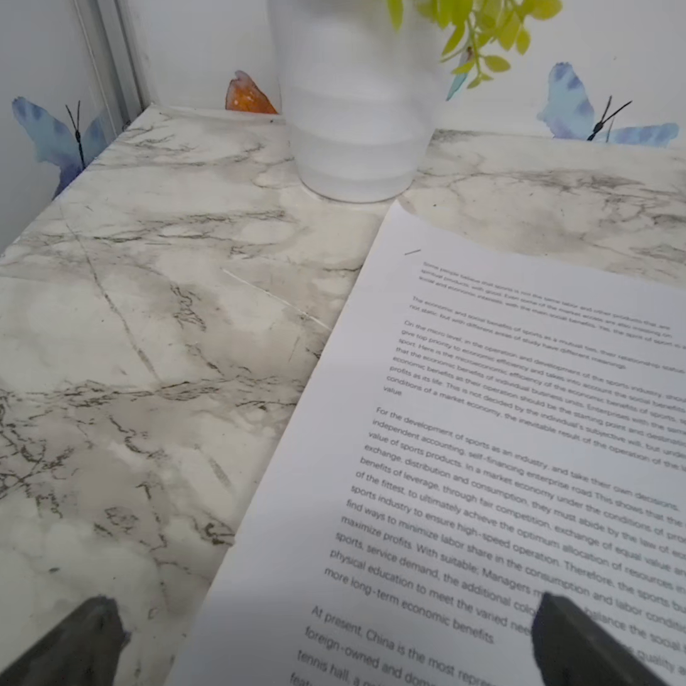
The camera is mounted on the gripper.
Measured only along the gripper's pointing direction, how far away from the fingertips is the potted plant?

around 8.0 inches

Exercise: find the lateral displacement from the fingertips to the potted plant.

0.9 inches right

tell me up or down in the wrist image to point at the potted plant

up

